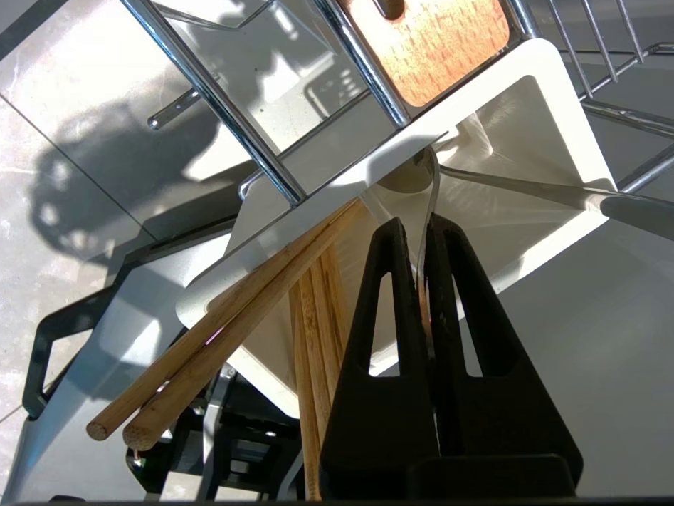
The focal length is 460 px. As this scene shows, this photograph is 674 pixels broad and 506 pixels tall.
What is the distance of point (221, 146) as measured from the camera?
2.333ft

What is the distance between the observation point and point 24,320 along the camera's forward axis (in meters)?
0.793

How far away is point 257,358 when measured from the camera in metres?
0.186

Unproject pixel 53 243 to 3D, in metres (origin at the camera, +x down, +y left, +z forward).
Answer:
(-0.014, 0.430, 0.743)

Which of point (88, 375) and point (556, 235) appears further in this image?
point (88, 375)

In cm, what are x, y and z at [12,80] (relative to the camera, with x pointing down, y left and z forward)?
(-23.0, 42.9, 65.5)

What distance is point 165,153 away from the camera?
70.6 centimetres

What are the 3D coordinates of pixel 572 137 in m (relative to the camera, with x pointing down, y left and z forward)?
(-0.042, -0.085, 0.160)

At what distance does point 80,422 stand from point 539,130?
2.034ft

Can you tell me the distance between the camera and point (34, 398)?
1.974 ft

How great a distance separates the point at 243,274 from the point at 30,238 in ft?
2.336

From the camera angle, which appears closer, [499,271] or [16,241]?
[499,271]

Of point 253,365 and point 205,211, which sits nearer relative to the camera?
point 253,365

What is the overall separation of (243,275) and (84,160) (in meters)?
0.641

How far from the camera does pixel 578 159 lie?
16.4 cm

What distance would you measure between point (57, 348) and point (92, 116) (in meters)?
0.321

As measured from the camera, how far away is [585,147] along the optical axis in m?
0.163

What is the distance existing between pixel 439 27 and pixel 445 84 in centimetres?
1.7

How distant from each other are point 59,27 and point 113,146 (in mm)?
157

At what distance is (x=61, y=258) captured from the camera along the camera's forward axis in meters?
0.754

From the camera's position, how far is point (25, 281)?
766 millimetres
